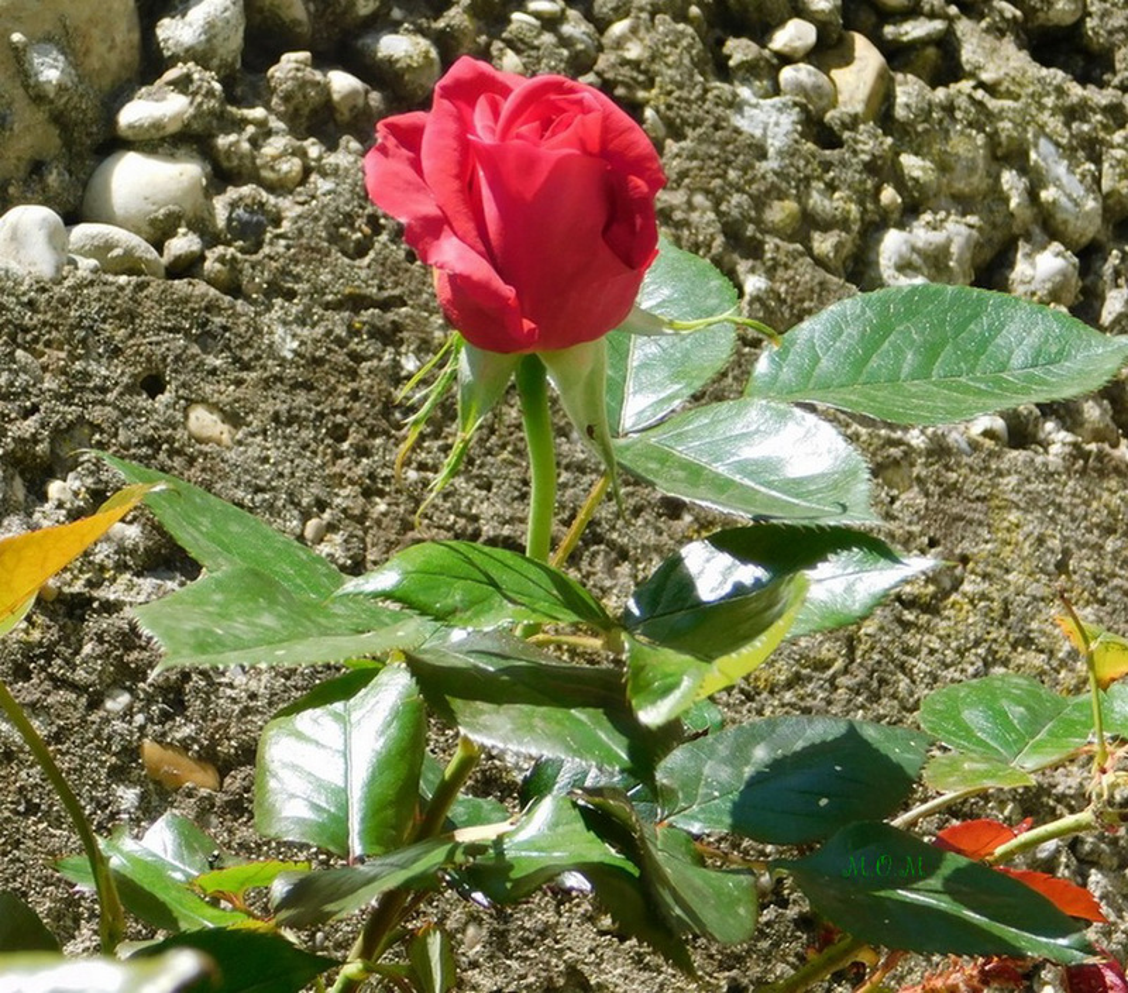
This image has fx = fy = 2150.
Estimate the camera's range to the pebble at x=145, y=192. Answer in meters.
0.548 m
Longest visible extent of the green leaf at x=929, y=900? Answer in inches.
2.4 in
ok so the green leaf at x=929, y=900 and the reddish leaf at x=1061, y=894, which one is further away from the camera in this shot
the reddish leaf
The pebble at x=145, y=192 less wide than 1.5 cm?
no
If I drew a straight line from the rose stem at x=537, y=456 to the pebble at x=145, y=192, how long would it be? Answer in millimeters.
194 mm
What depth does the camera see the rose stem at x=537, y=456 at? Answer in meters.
0.398 m
